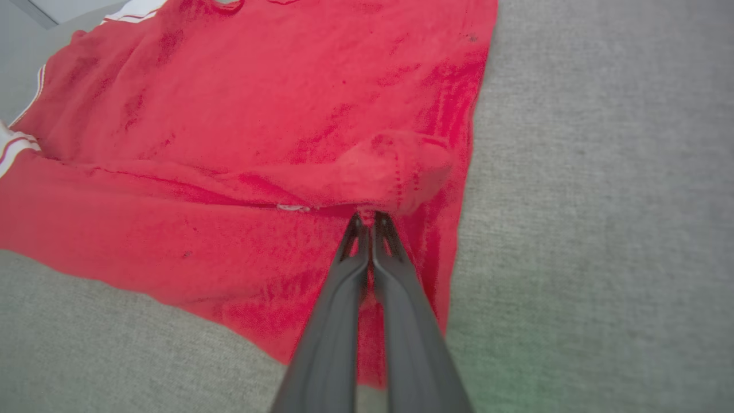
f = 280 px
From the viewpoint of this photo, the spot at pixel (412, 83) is 14.7 centimetres away.
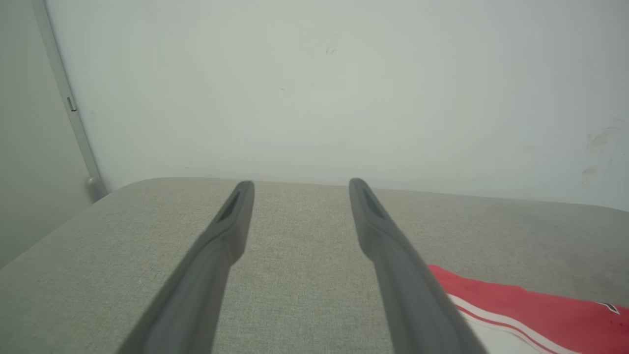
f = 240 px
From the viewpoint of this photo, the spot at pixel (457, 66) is 54.7 centimetres away.
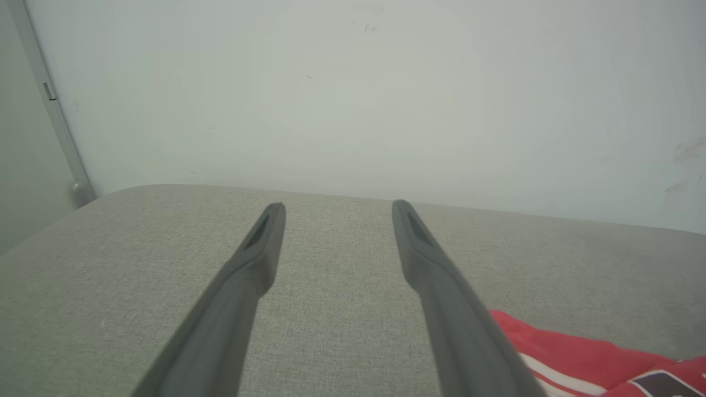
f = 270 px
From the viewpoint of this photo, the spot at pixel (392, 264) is 29.2 centimetres away.
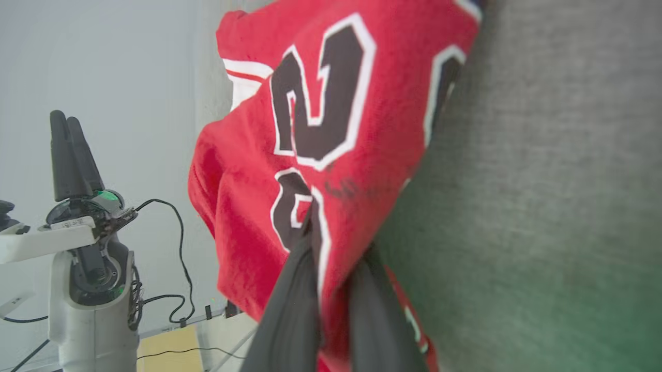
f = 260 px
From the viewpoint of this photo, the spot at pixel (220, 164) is 19.8 centimetres away.
